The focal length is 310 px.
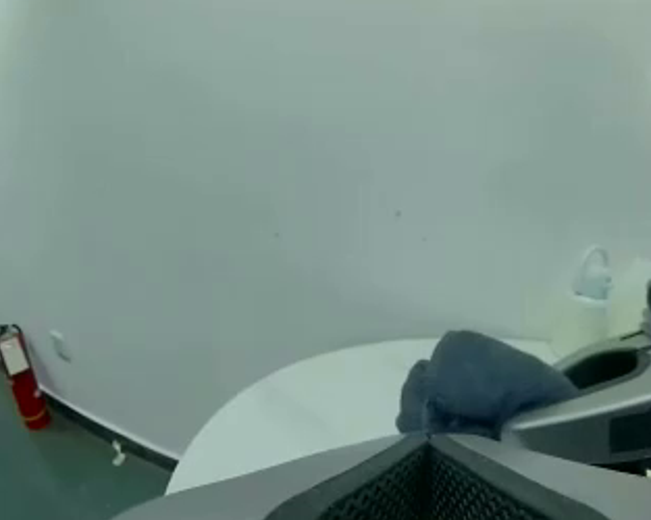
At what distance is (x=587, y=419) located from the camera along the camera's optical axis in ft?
0.308

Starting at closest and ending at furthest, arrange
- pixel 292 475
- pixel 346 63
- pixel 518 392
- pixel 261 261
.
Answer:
pixel 292 475 < pixel 518 392 < pixel 346 63 < pixel 261 261

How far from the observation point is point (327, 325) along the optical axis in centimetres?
66.0

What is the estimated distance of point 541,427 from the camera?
10.7 cm

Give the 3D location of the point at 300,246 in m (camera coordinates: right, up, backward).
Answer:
(-0.050, 0.027, -0.646)

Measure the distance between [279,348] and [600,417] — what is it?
26.59 inches

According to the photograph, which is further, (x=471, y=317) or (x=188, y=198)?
(x=188, y=198)

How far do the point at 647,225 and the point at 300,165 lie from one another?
693mm

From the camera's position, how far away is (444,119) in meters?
0.504

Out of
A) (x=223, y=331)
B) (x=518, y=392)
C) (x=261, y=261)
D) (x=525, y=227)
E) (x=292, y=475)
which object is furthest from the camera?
(x=223, y=331)

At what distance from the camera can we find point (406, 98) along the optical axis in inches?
20.46

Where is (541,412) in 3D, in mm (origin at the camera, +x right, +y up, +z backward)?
(98, -73, -114)

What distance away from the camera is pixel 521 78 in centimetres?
44.1

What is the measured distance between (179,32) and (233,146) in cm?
32.3

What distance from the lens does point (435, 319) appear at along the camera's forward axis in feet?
1.899

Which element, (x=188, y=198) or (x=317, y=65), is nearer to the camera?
(x=317, y=65)

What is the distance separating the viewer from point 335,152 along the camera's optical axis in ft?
1.916

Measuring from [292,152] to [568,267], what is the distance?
576 millimetres

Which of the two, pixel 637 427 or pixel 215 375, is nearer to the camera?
pixel 637 427

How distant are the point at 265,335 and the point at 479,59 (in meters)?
0.710

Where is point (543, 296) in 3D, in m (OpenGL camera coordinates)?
(0.409, -0.067, -0.497)

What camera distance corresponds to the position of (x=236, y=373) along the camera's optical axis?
0.781 metres

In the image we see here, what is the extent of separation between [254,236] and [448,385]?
1.924 feet
